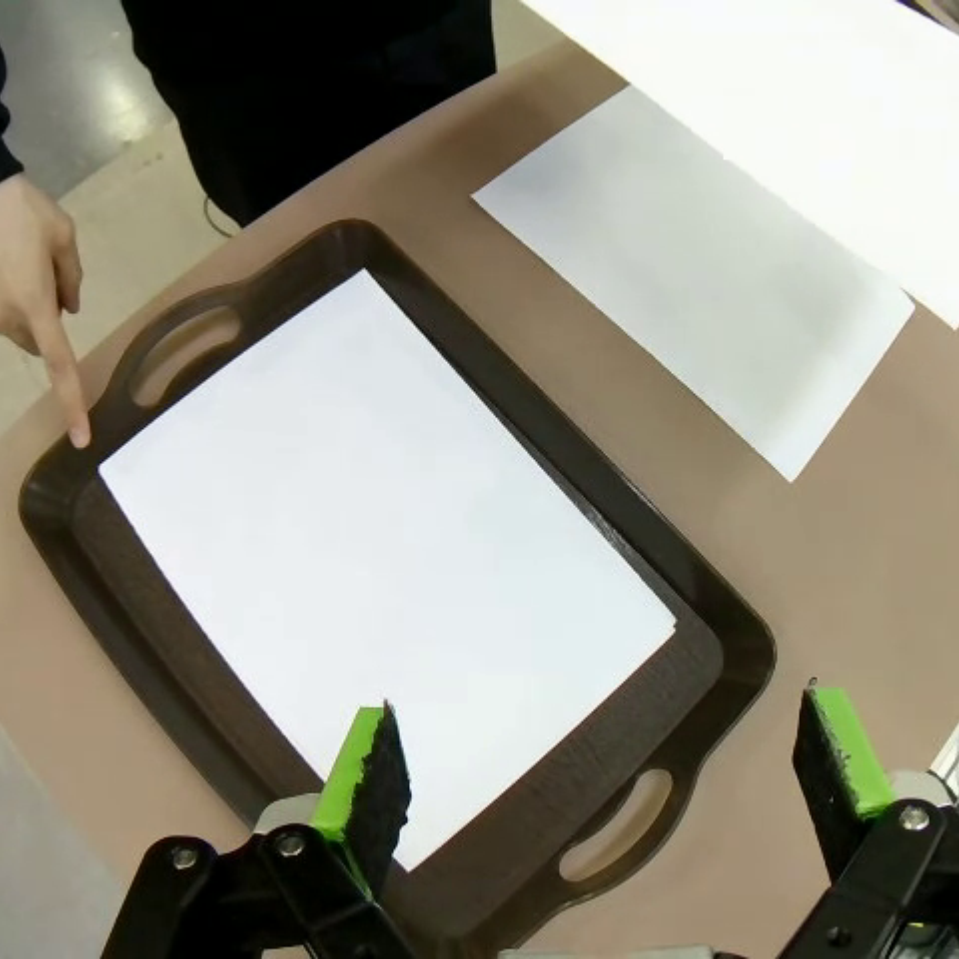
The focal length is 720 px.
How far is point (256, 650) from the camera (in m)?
0.38
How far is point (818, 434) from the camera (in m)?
0.49
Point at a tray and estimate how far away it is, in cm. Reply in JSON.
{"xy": [490, 888], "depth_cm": 37.3}
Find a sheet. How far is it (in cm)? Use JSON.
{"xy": [338, 510], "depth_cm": 40.2}
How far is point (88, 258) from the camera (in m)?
1.29
